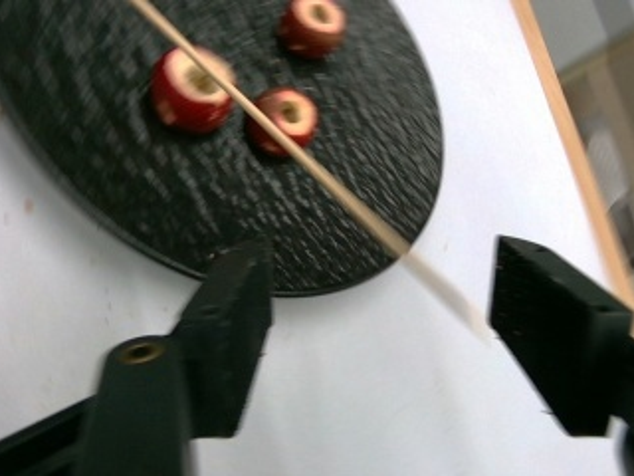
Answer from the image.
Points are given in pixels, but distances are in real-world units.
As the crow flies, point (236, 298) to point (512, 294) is 5.8 cm.
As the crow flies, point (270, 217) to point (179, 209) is 3.7 cm.
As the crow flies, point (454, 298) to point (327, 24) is 16.2 cm.
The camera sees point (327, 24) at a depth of 20.5 cm.
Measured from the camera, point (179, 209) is 15.7 cm away.
